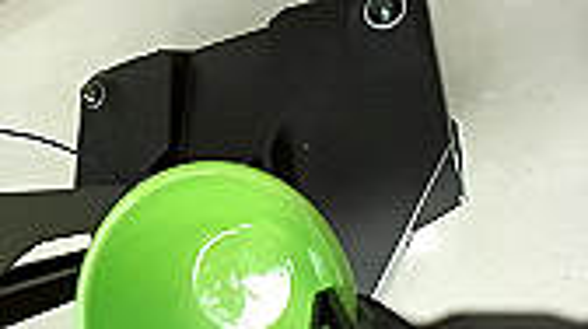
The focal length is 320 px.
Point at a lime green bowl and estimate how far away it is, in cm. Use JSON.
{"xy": [215, 253], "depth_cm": 17.9}
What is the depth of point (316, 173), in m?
0.426
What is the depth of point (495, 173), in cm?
62.4
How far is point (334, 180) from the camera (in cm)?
41.7
